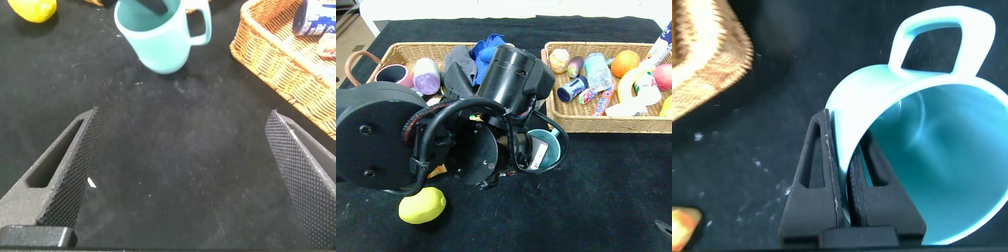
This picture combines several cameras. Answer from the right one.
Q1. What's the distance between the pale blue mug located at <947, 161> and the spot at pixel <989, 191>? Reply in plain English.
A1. As the crow flies, the pale blue mug located at <947, 161> to the spot at pixel <989, 191> is 0.028 m.

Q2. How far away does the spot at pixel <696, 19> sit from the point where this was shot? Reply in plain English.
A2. Seen from the camera, the spot at pixel <696, 19> lies at a depth of 0.168 m.

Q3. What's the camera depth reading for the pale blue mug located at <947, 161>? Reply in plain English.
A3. The camera sees the pale blue mug located at <947, 161> at a depth of 0.132 m.

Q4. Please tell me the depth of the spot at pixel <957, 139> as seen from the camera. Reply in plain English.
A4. Looking through the camera, the spot at pixel <957, 139> is about 0.126 m away.

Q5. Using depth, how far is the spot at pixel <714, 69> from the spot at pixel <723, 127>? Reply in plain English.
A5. The straight-line distance between the spot at pixel <714, 69> and the spot at pixel <723, 127> is 0.055 m.

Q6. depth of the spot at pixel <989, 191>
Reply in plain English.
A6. The camera depth at the spot at pixel <989, 191> is 0.105 m.

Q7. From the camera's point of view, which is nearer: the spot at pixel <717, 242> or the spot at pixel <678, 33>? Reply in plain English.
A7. Looking at the spot at pixel <717, 242> and the spot at pixel <678, 33>, what sits nearer the lens is the spot at pixel <678, 33>.

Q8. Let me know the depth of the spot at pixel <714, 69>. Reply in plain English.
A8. The camera is separated from the spot at pixel <714, 69> by 0.150 m.

